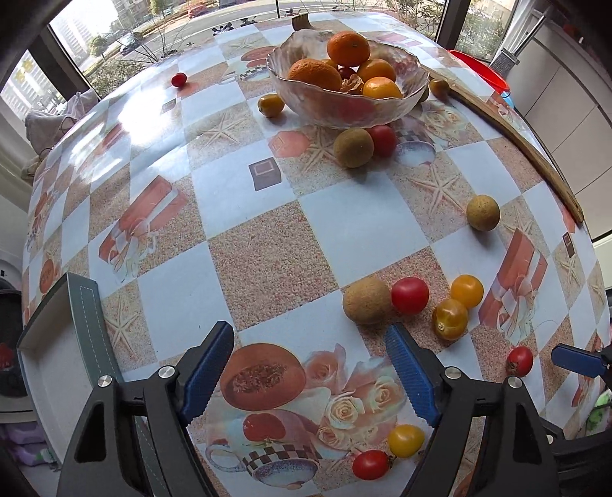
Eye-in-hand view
1. If a robot asked for the rightmost of the yellow tomato at <466, 289> and the round tan-brown fruit at <366, 301> picked the yellow tomato at <466, 289>, did it make a mistake?
no
2. To check whether a tray fits between them, you run a ruler from the yellow tomato at <466, 289> toward the round tan-brown fruit at <366, 301>. Which way in the picture does it point, left or right?
left
3. Bucketing x into two bins where bin 0 is the right half, which does the red tomato at <409, 292> fall in, column 0 or column 1?
column 0
